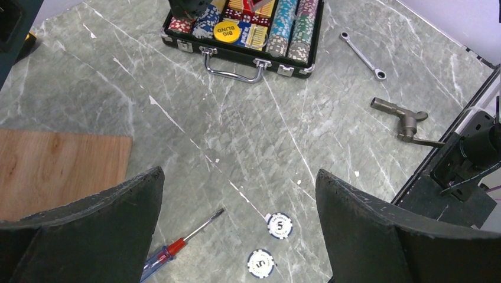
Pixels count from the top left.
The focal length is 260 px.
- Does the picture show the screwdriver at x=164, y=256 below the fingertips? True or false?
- true
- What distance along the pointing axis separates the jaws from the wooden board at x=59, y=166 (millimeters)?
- roughly 136mm
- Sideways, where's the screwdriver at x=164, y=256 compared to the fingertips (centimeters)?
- 11.5cm to the left
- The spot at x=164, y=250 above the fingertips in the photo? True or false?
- false
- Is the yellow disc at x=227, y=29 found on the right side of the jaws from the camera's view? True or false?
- false
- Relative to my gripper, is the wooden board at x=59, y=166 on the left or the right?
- left
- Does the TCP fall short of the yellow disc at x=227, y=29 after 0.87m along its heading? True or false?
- false
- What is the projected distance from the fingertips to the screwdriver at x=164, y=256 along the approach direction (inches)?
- roughly 0.8in
